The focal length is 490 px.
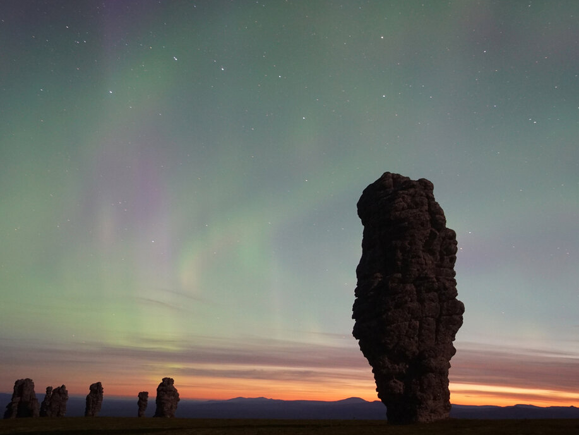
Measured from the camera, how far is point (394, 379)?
4867 cm

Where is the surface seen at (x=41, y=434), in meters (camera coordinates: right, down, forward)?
(-25.92, 22.65, 52.15)

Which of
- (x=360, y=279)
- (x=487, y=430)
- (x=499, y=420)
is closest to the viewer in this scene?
(x=487, y=430)

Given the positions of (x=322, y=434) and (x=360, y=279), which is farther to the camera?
(x=360, y=279)

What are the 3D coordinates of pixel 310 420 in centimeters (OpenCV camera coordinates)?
(301, 2861, 6920)

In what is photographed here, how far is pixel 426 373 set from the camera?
48.1 m

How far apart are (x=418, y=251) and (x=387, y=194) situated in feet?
24.7

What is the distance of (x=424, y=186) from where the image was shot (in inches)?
2182

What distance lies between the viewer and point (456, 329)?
51.4m

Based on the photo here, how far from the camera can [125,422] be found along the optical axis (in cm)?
6920

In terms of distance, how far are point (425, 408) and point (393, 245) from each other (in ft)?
54.0

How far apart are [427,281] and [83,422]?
5332 centimetres

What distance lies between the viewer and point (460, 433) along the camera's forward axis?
3585 cm

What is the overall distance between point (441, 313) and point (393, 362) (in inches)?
292

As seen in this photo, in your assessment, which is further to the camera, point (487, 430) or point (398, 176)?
point (398, 176)

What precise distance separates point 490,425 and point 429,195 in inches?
967

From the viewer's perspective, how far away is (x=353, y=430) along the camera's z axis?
43.3 m

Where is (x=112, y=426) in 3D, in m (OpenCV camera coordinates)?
(-21.35, 25.30, 60.08)

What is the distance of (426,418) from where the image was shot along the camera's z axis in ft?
154

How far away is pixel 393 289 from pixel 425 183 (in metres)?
13.5

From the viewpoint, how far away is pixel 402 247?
52.1m

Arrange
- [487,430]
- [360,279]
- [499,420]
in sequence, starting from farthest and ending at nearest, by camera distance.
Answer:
[360,279] > [499,420] > [487,430]

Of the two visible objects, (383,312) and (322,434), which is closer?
(322,434)
